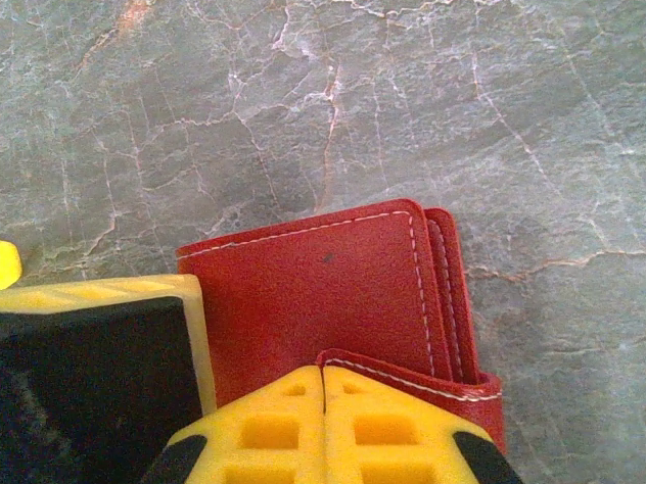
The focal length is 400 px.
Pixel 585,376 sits 3.2 in from the camera.
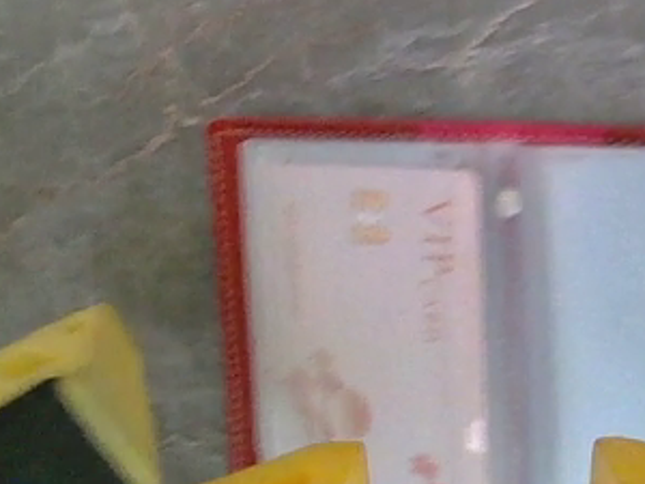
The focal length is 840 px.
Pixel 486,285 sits 6.8 in from the camera.
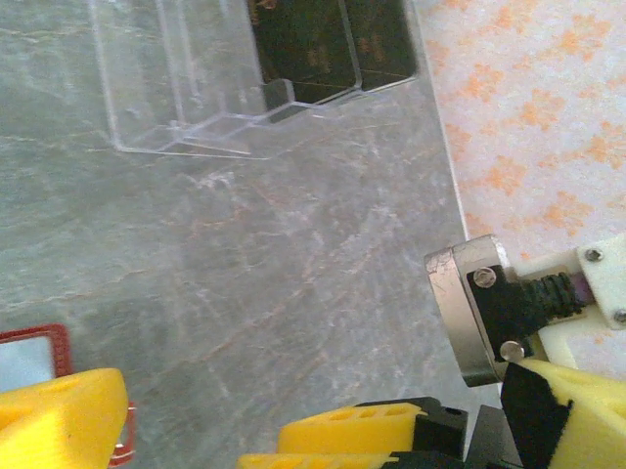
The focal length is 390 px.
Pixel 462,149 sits 23.2 in from the camera.
